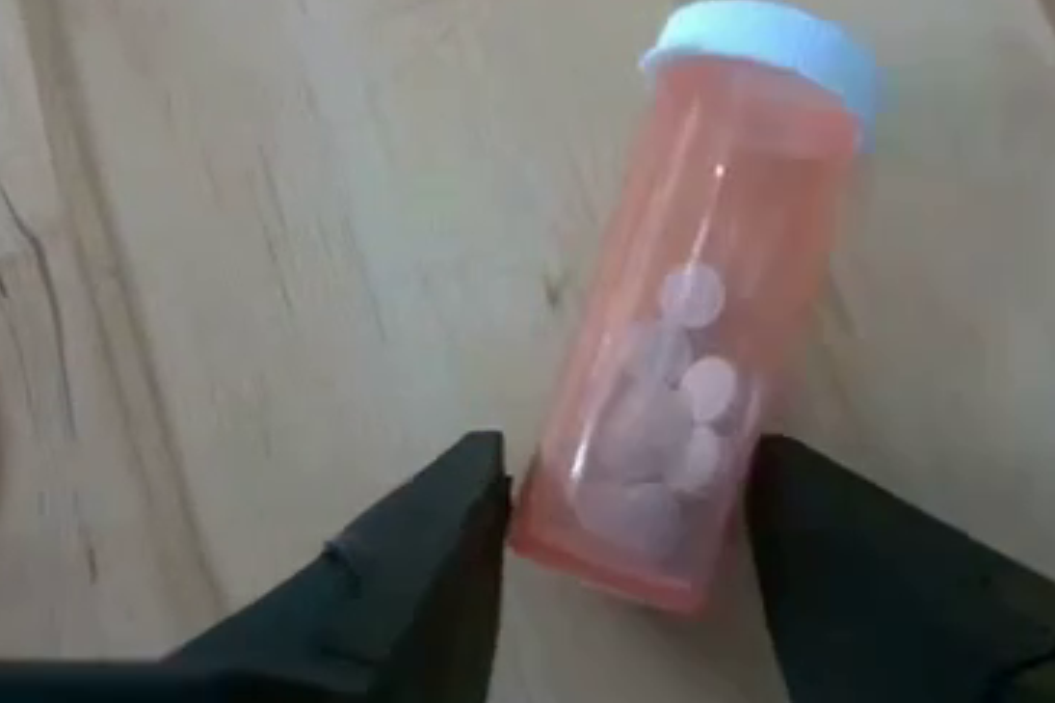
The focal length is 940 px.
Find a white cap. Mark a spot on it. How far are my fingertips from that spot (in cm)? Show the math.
Where the fingertips would meet: at (645, 481), depth ≈ 11.0 cm
White cap: at (741, 30), depth ≈ 9.7 cm
Ahead = object depth - fingertip depth = 9.7 - 11.0 = -1.3 cm
Right of the fingertips ≈ 0.9 cm
Down from the fingertips ≈ -4.9 cm
Total distance = √(ahead² + right² + down²) = √((-1.3)² + 0.9² + (-4.9)²) = 5.1 cm
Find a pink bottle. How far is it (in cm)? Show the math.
Pixel: (729, 212)
Edge pixels: (613, 591), (781, 7)
Size in the image = √((781 - 613)² + (591 - 7)²) = 608 px
True size ≈ 6.3 cm
Depth = focal length · true size / size in the image = 940 · 6.3 / 608 = 9.7 cm
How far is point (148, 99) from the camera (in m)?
0.129
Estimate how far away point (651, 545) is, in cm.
9.7
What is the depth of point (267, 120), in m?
0.127
